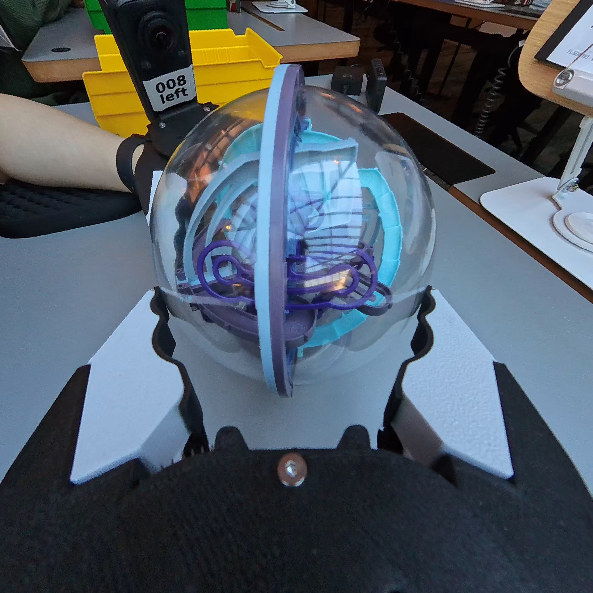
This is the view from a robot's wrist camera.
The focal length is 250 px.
Looking through the camera, the spot at (x=459, y=344) is about eighty-five millimetres away.
The z-distance from the camera to the spot at (x=384, y=401) is two hundred millimetres.
Straight-line distance, the spot at (x=367, y=56) to the spot at (x=462, y=266): three thousand eight hundred twenty-four millimetres.
